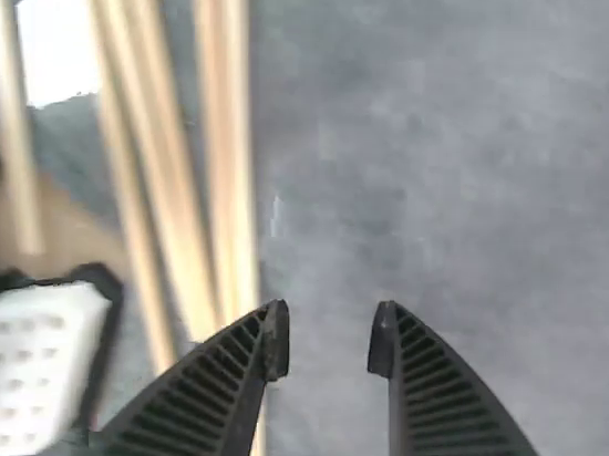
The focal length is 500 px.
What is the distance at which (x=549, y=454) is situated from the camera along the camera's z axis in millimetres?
173

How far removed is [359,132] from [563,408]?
116 mm

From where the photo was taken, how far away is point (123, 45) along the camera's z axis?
0.14 metres

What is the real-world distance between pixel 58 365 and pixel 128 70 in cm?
9.1

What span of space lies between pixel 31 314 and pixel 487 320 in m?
0.14

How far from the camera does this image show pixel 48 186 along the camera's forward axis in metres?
0.15

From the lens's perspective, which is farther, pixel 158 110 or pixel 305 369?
pixel 305 369

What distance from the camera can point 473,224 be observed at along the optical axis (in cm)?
15.0

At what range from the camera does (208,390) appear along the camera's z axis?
9.8cm

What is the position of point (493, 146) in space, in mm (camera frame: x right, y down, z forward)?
(54, -23, 143)

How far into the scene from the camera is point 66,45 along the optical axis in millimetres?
141

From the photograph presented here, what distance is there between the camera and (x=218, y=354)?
107mm

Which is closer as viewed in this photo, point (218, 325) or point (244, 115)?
point (244, 115)

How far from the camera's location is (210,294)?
0.16 metres

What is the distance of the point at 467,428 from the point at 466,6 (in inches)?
4.14

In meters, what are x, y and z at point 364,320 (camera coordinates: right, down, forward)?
(0.019, 0.030, 0.161)

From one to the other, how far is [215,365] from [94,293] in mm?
75

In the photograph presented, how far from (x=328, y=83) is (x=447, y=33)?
34mm

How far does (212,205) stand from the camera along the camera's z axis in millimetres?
152

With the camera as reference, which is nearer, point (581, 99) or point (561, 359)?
point (581, 99)

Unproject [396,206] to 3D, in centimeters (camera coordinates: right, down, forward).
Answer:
(2.8, -0.6, 14.9)
